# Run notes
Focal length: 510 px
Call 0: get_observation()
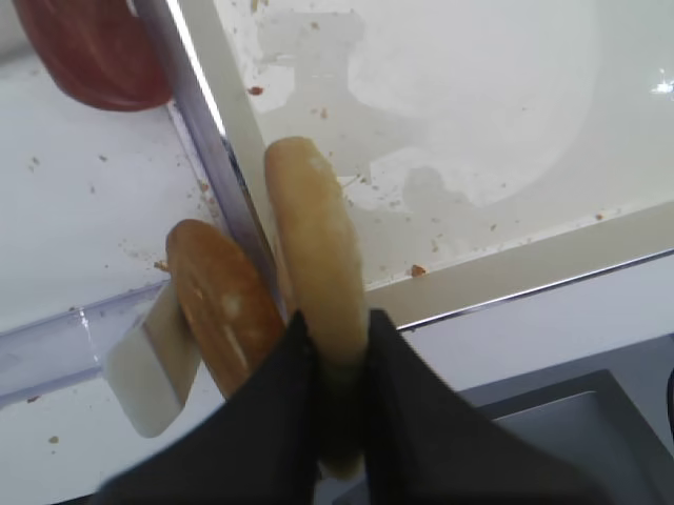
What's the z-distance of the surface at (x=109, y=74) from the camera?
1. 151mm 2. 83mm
1. 151mm
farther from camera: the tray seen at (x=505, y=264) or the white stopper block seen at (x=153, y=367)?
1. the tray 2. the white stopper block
1. the tray
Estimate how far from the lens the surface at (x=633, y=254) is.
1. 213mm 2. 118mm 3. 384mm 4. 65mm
1. 213mm
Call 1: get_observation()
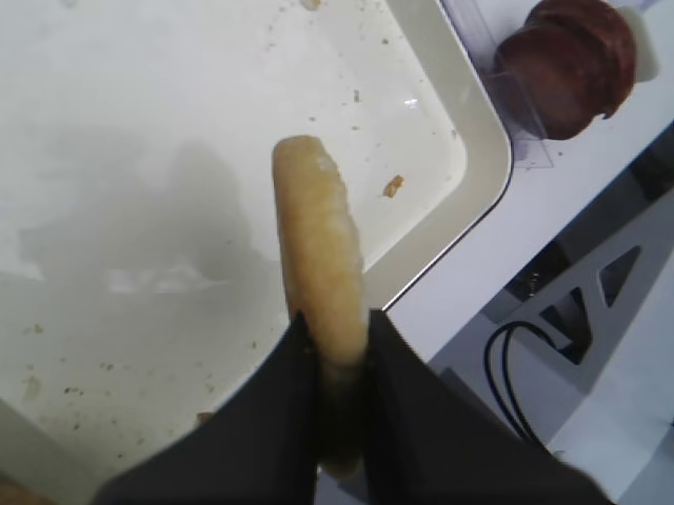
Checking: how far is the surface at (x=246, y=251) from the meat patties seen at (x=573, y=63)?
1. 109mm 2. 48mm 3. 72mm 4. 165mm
4. 165mm
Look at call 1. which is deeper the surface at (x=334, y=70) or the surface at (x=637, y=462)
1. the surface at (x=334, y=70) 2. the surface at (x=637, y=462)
2. the surface at (x=637, y=462)
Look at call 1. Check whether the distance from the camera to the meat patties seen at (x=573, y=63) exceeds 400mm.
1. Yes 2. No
2. No
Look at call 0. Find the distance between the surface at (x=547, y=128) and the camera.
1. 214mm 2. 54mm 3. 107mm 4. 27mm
1. 214mm
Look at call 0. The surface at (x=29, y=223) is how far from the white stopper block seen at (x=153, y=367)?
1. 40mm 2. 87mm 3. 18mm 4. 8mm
2. 87mm
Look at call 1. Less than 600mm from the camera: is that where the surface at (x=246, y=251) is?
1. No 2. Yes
2. Yes
